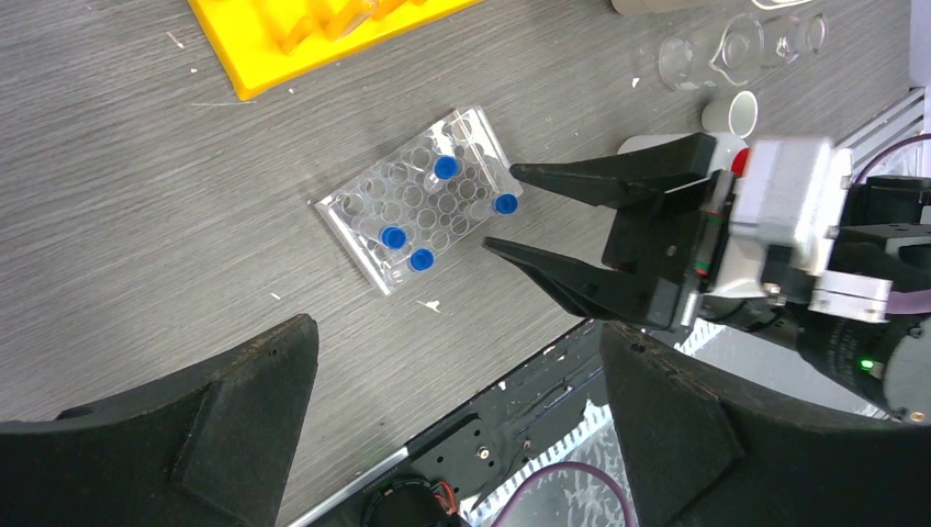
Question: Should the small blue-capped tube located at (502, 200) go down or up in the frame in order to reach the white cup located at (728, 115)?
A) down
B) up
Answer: B)

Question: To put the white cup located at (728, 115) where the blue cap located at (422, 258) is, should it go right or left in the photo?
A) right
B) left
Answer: B)

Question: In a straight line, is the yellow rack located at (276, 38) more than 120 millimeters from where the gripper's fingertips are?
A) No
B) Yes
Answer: B)

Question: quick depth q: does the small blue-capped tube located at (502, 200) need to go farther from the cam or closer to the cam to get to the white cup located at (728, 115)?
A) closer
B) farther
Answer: B)

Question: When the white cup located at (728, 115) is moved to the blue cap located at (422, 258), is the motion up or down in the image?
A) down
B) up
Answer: A)

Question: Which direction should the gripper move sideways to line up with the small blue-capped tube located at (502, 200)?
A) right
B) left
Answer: A)

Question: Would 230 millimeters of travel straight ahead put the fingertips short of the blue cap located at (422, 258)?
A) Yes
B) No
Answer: B)

